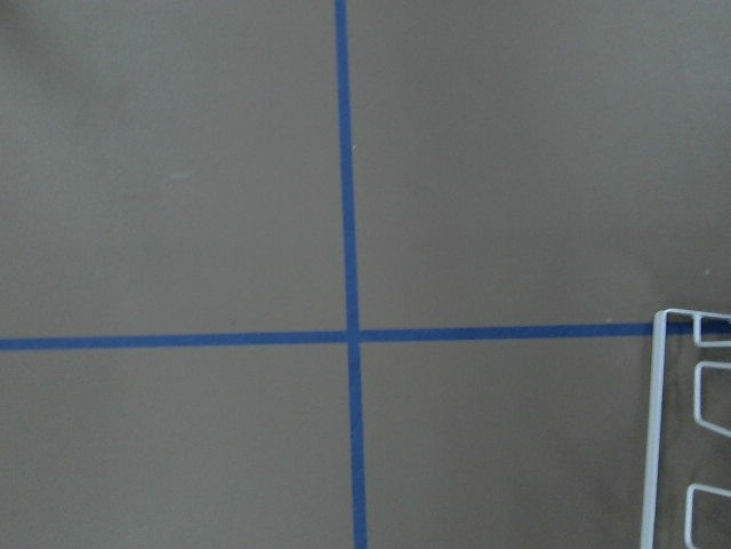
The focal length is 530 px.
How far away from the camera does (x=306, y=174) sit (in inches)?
17.63

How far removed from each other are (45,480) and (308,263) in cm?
27.9

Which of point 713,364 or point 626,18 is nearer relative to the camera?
point 713,364

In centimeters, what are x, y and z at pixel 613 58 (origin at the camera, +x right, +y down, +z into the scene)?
(20.8, -18.2, 44.3)

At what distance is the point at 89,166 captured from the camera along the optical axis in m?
0.464

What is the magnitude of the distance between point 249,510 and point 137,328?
0.567 ft

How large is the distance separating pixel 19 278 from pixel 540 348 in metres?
0.439

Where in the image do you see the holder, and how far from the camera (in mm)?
(651, 435), 396 mm

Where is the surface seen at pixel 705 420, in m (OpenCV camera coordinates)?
(0.255, 0.108, 0.396)

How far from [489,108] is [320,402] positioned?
279 mm

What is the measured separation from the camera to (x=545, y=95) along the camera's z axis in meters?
0.442

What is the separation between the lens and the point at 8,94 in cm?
48.0

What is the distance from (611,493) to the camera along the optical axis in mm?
395

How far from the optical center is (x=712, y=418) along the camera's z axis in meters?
0.396

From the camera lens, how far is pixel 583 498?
0.397m

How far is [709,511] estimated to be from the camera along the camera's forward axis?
388 mm
